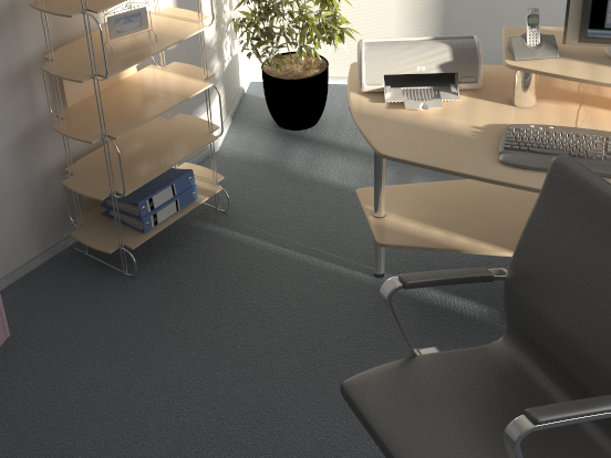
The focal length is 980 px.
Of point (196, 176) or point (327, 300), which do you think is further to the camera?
point (196, 176)

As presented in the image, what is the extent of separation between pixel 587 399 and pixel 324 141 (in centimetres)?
272

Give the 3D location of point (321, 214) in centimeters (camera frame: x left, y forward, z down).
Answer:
(-7, 426, -7)

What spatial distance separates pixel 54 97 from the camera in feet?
12.5

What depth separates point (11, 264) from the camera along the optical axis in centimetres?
390

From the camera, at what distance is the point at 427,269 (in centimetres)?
391

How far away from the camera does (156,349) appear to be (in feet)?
11.6

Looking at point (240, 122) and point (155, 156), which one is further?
point (240, 122)

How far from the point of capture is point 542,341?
2.60 m

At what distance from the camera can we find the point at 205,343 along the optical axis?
3569 millimetres

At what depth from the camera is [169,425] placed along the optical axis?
3237mm

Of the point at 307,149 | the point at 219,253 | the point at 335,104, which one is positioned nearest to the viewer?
the point at 219,253

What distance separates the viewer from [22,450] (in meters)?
3.15

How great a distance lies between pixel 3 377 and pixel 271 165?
170 cm

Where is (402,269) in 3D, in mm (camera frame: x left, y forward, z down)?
(-374, 3913, 155)

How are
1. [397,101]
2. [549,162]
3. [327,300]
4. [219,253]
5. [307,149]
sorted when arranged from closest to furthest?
[549,162] → [397,101] → [327,300] → [219,253] → [307,149]

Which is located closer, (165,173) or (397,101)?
(397,101)

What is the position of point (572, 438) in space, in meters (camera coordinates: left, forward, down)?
(-0.64, 2.50, 0.51)

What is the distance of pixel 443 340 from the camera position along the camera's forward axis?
3.56 metres

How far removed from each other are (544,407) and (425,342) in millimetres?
1374

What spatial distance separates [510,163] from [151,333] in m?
1.44

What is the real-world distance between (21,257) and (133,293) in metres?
0.51

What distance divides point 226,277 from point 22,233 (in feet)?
2.77
